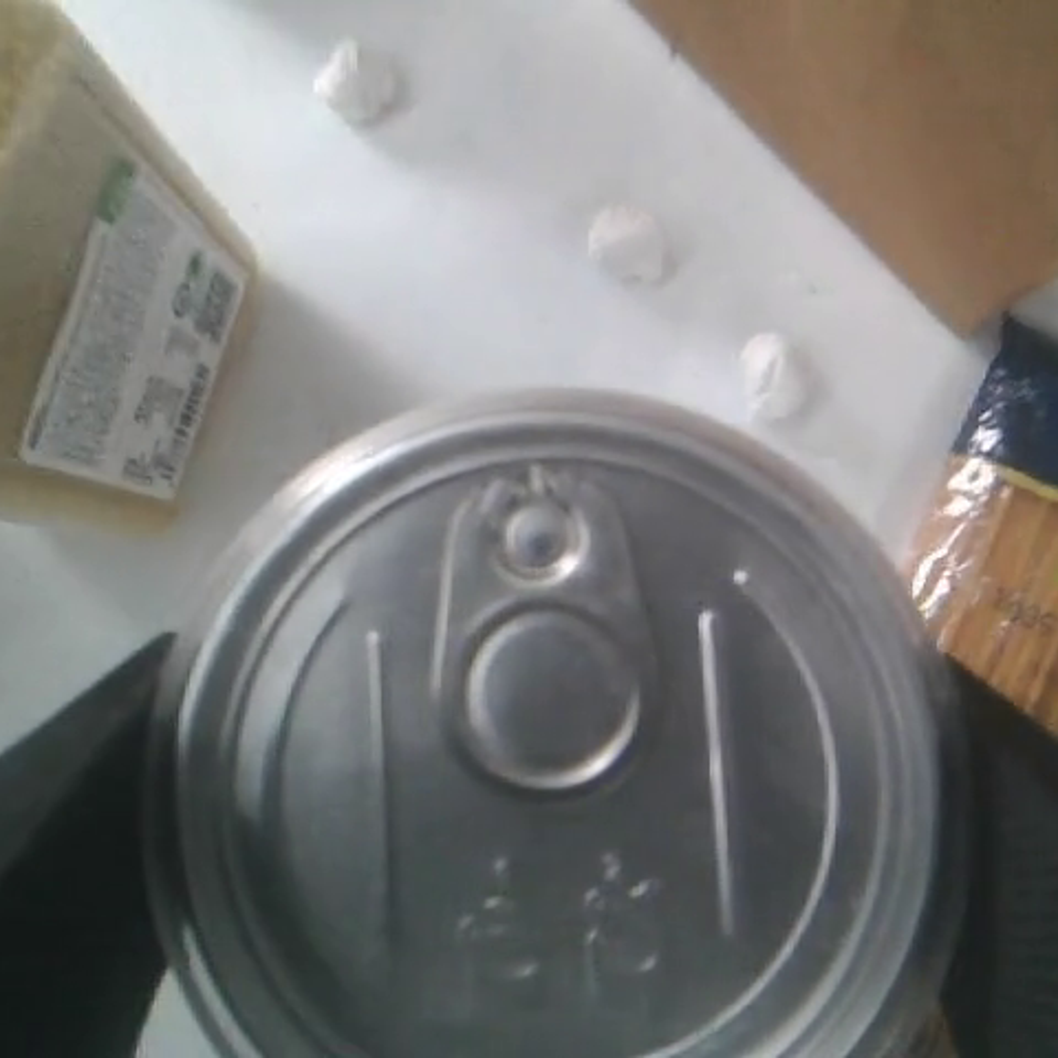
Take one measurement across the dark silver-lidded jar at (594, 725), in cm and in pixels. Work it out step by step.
Actual size: about 7.3 cm
Endpoints: (159, 725), (951, 725)
Apparent size = 951 - 159 = 792 px
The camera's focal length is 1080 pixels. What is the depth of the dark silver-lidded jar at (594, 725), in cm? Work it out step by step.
Distance from the camera = focal length * actual size / apparent size = 1080 * 7.3 / 792 = 10.0 cm
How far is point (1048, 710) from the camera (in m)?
0.254
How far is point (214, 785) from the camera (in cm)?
9.9
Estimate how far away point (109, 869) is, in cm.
8.8
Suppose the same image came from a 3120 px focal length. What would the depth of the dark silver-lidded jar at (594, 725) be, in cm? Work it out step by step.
Distance from the camera = focal length * actual size / apparent size = 3120 * 7.3 / 792 = 28.8 cm
